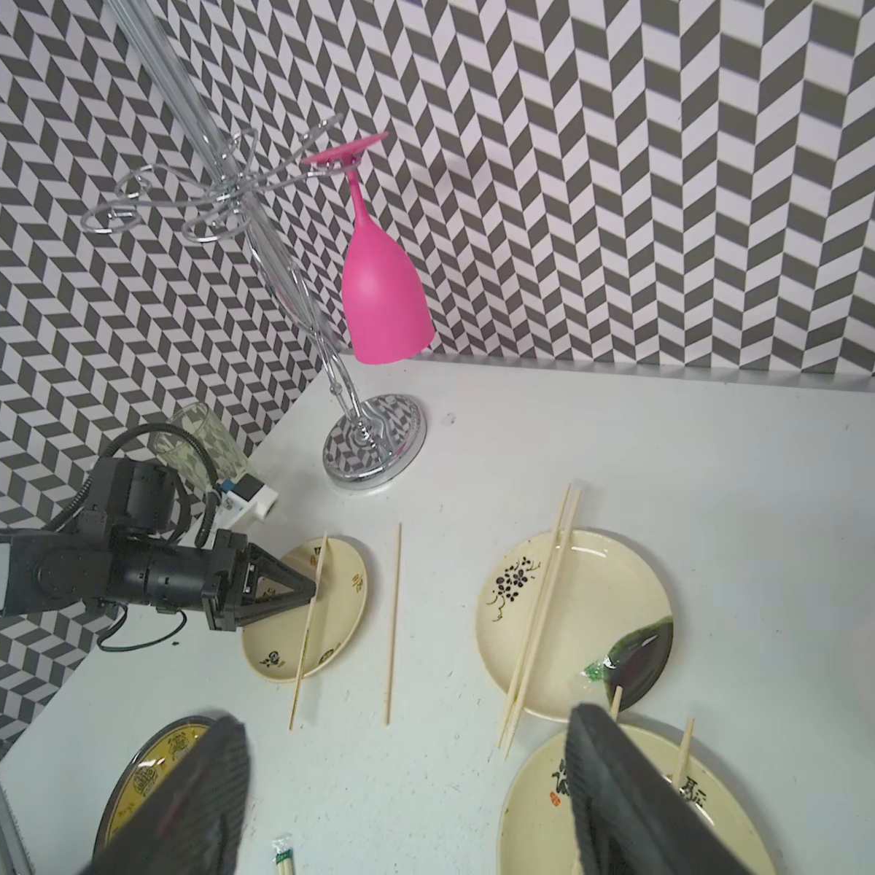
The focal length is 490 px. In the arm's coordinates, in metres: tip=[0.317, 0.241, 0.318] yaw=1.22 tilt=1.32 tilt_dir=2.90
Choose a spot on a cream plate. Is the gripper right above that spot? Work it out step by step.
Cream plate: pixel (342, 593)
Spot straight below the gripper: below the image
Gap right in the image ~ -0.165 m
Gap up in the image ~ 0.254 m
Image right, in the arm's axes = (cos(yaw), sin(yaw)) = (cos(1.22), sin(1.22)) = (0.344, 0.939)
Image up, in the arm's axes = (-sin(yaw), cos(yaw)) = (-0.939, 0.344)
Move = gap right * image right + gap up * image up = -0.165 * (0.344, 0.939) + 0.254 * (-0.939, 0.344) = (-0.295, -0.068) m
Target = tip + move = (0.317, 0.241) + (-0.295, -0.068) = (0.022, 0.173) m
Length of the move = sqrt((-0.295)**2 + (-0.068)**2) = 0.303 m
Lined up (within 0.02 m)? 0.303 >= 0.02, so no
